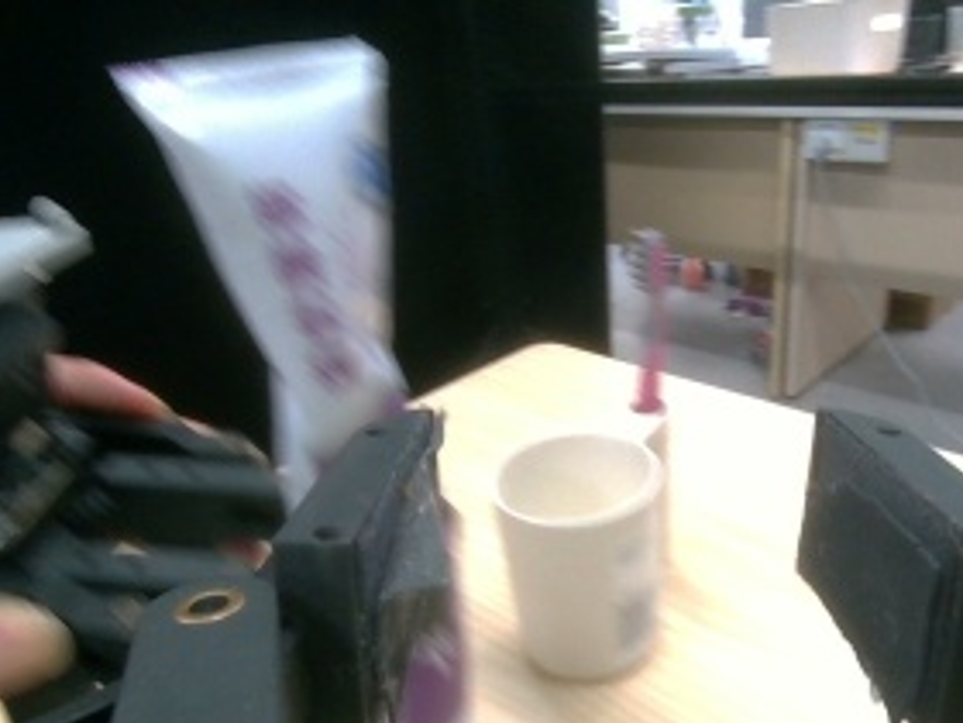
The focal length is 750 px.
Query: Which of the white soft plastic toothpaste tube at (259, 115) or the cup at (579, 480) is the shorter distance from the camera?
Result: The white soft plastic toothpaste tube
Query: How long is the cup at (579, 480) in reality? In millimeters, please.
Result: 113 millimetres
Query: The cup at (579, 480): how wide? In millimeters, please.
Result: 68 millimetres
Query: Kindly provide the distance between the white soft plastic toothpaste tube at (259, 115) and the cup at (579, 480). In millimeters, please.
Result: 266 millimetres
